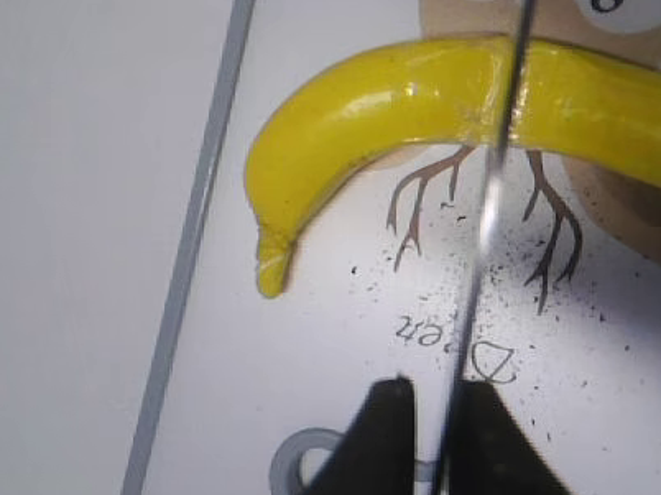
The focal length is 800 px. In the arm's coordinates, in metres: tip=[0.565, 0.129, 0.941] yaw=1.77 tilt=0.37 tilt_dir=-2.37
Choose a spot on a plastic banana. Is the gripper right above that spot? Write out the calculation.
Plastic banana: at (656, 129)
Going straight down, the gripper lands at: (525, 299)
Offset right in the image ≈ 0.041 m
Offset up in the image ≈ 0.057 m
Image right, in the arm's axes = (cos(yaw), sin(yaw)) = (cos(1.77), sin(1.77)) = (-0.198, 0.980)
Image up, in the arm's axes = (-sin(yaw), cos(yaw)) = (-0.980, -0.198)
Move = offset right × image right + offset up × image up = 0.041 × (-0.198, 0.980) + 0.057 × (-0.980, -0.198) = (-0.064, 0.029) m
Goal = tip + move = (0.565, 0.129) + (-0.064, 0.029) = (0.501, 0.158) m
Distance to move = √((-0.064)² + 0.029²) = 0.070 m
Lined up (within 0.02 m)? 0.070 ≥ 0.02, so no
